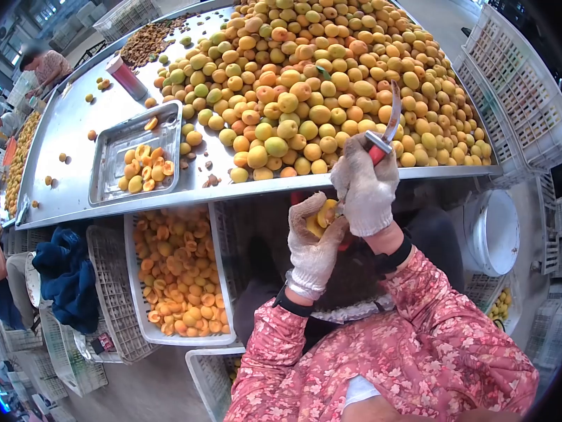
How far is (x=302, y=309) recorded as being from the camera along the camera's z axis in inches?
12.30

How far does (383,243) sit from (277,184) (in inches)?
9.16

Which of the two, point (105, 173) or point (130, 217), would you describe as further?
point (130, 217)

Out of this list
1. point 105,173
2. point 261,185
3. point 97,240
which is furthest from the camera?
point 97,240

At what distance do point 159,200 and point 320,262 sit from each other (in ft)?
1.171

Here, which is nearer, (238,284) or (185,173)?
(185,173)

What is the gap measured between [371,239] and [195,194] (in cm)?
33.7

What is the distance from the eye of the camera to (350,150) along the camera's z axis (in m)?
0.222

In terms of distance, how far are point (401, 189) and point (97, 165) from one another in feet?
3.792

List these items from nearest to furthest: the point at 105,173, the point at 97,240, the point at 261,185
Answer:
the point at 261,185 < the point at 105,173 < the point at 97,240

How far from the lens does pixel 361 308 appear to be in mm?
586

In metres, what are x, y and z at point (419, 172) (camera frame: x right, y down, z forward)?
(0.312, -0.085, 0.403)

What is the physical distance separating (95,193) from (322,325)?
0.748 m

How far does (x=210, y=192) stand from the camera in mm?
418

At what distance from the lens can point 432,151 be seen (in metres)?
0.433

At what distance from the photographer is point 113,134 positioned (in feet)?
1.624

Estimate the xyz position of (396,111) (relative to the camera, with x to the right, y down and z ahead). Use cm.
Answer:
(12.3, -10.3, 18.5)

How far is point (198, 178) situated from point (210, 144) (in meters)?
0.103

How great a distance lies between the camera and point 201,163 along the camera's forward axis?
0.493 m

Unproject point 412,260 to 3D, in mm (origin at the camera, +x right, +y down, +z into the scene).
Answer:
(180, 67, 249)

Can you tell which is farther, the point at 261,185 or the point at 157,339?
the point at 157,339

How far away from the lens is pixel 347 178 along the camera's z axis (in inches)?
9.48

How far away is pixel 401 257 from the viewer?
0.835 ft
